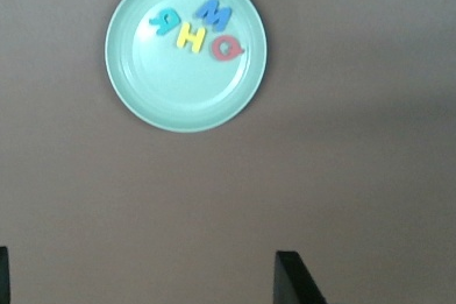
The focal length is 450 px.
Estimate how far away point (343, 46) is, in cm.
56.5
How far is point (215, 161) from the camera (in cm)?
60.3
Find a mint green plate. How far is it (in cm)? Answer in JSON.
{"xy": [186, 89], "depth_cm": 58.4}
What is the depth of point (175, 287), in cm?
63.6
